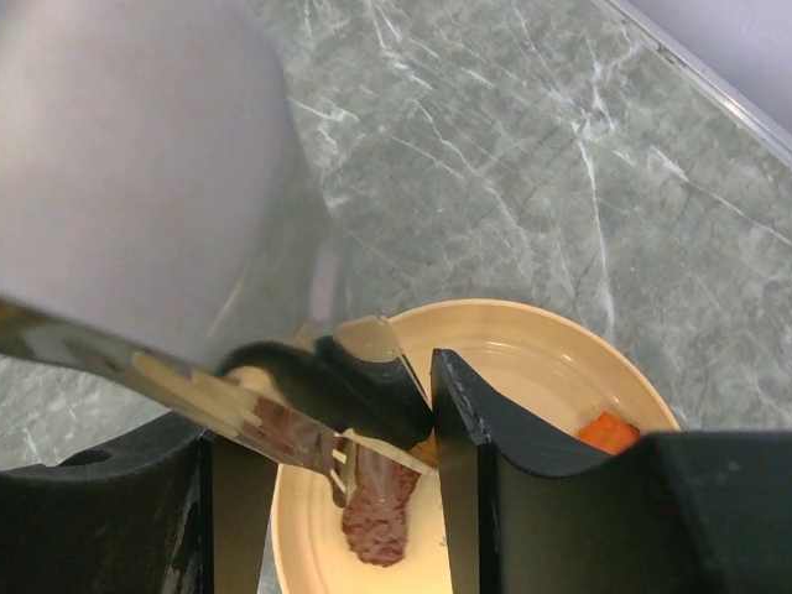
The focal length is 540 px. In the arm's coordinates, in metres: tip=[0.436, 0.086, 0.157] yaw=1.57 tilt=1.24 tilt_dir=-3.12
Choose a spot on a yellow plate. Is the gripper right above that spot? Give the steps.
Yellow plate: at (545, 361)
Spot straight below the gripper: (361, 361)
Gap right in the picture ≈ 0.082 m
Gap up in the picture ≈ 0.034 m
Picture right, in the arm's axes = (cos(yaw), sin(yaw)) = (cos(1.57), sin(1.57)) = (0.001, 1.000)
Picture up, in the arm's axes = (-sin(yaw), cos(yaw)) = (-1.000, 0.001)
Move = gap right · picture right + gap up · picture up = 0.082 · (0.001, 1.000) + 0.034 · (-1.000, 0.001) = (-0.034, 0.082) m
New position = tip + move = (0.436, 0.086) + (-0.034, 0.082) = (0.402, 0.168) m
Distance to move = √((-0.034)² + 0.082²) = 0.089 m
Lined up (within 0.02 m)? 0.089 ≥ 0.02, so no
